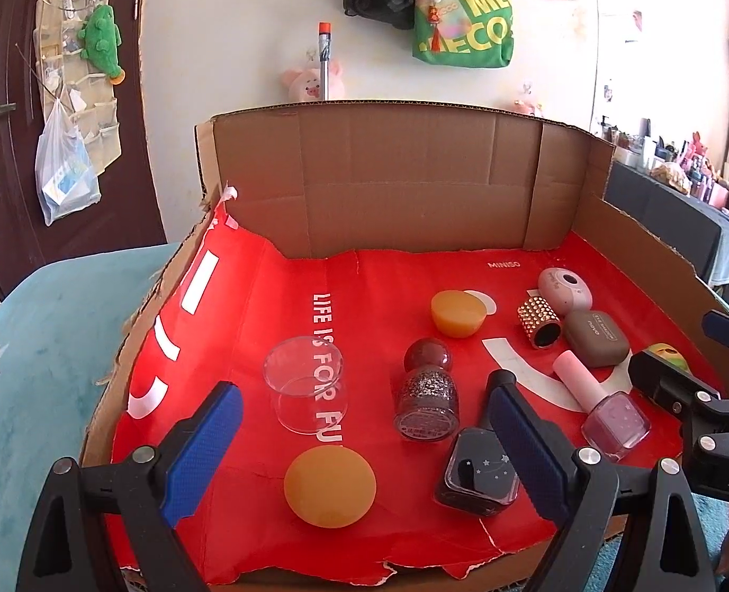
Which of the surface at (146, 124) and the surface at (460, 46) is at the front, depth-wise?
surface at (460, 46)
How far away does the surface at (349, 115) sit from the point where this was shot? [meters] Round it. Number only.
0.22
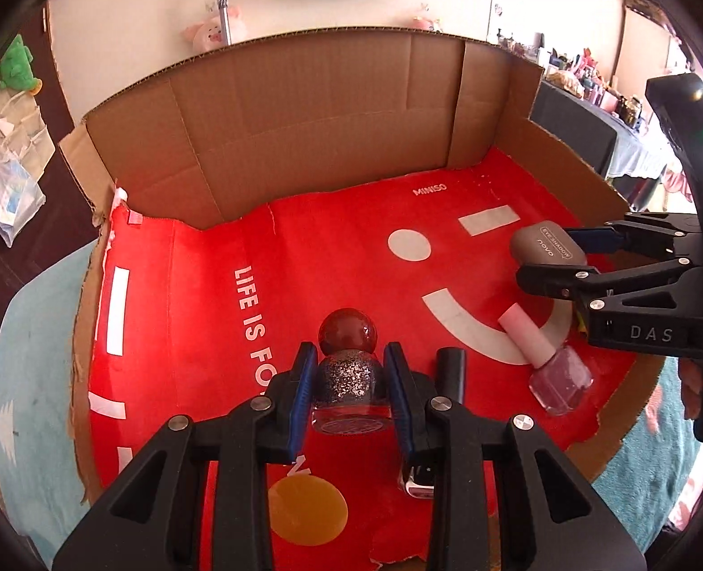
Which of the surface at (329, 105) and the surface at (421, 387) is at the front, depth-wise?
surface at (421, 387)
How far away does the surface at (277, 223) sit from the point where this was shot? [meters] Round it. Number only.
0.20
